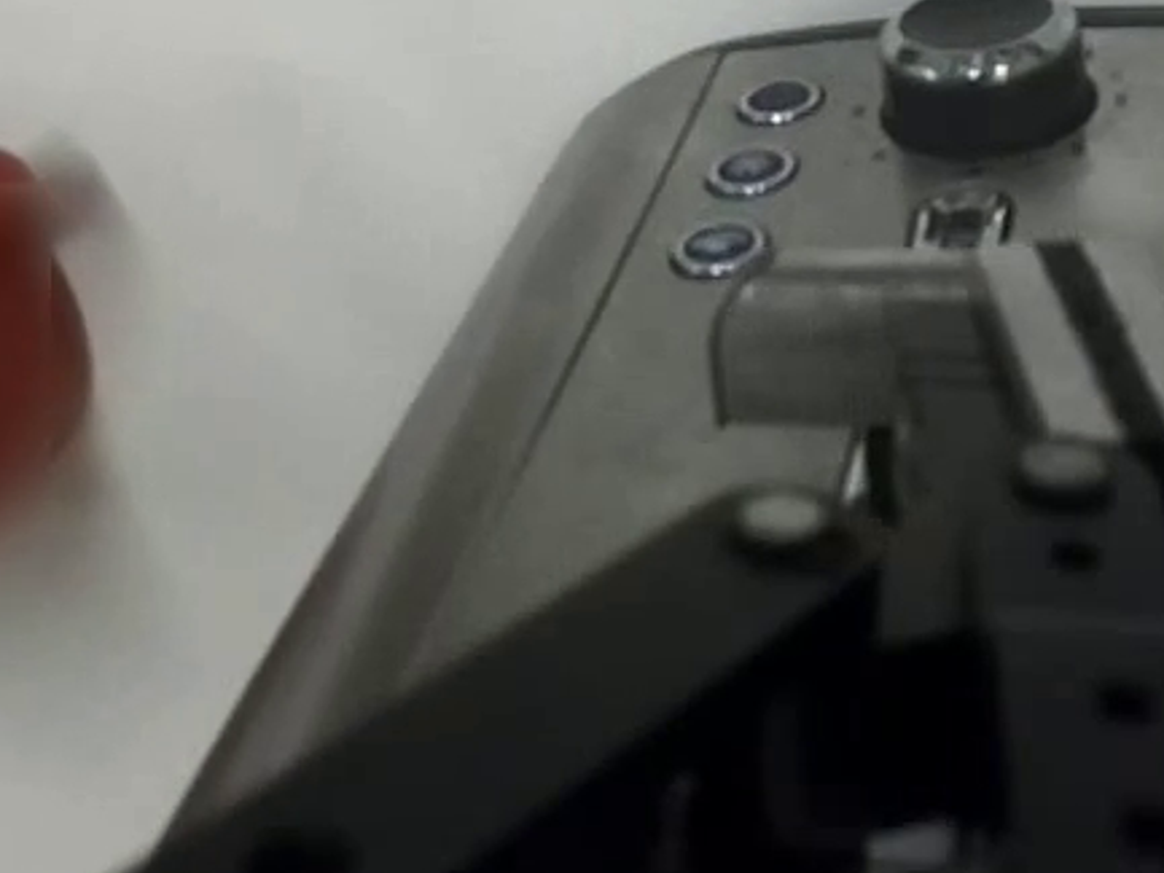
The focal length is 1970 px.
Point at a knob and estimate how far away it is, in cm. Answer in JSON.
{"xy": [985, 71], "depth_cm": 24.4}
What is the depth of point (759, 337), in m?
0.192
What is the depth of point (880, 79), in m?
0.268
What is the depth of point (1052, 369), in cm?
14.7
